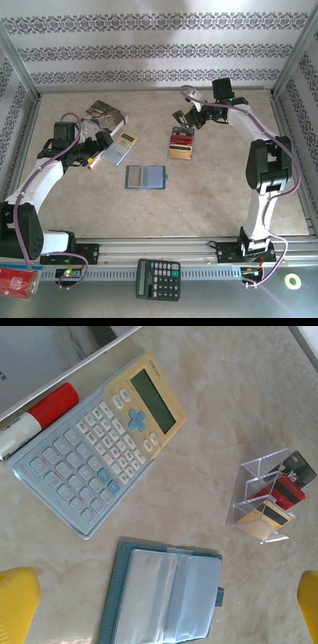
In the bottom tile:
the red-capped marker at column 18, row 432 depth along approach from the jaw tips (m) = 0.098
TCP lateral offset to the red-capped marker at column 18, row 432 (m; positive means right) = -0.098
